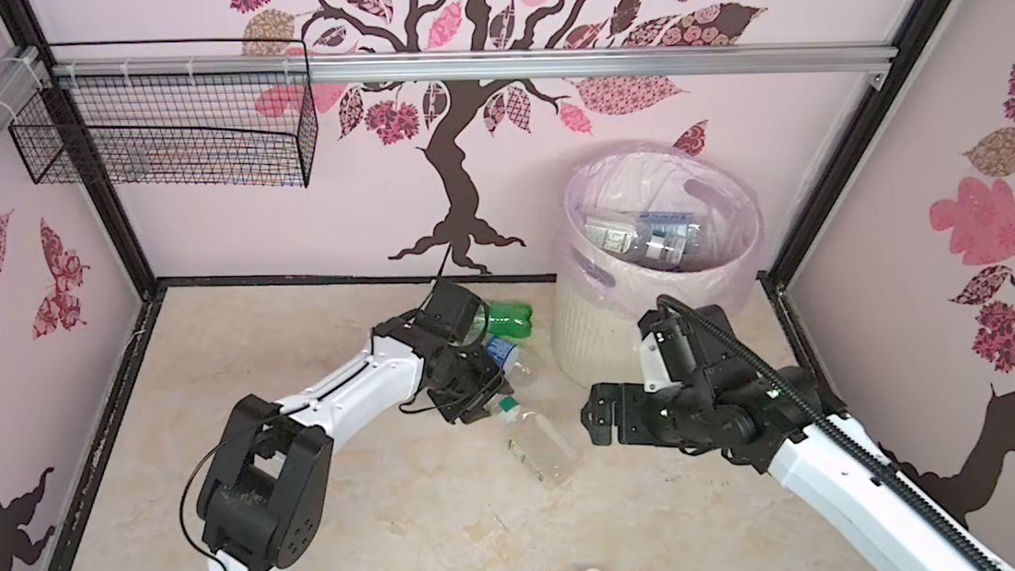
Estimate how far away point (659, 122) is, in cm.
105.6
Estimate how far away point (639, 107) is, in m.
1.041
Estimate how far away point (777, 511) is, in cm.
95.0
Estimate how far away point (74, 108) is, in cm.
97.2
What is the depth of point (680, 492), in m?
0.967
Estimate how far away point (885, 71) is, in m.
0.949
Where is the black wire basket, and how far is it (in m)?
(235, 112), 0.967 m
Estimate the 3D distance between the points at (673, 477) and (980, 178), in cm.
54.0
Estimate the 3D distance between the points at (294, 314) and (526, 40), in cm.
59.4
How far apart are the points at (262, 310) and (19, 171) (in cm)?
43.9
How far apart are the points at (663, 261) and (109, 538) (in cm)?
87.6
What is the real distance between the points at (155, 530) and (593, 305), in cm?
68.0
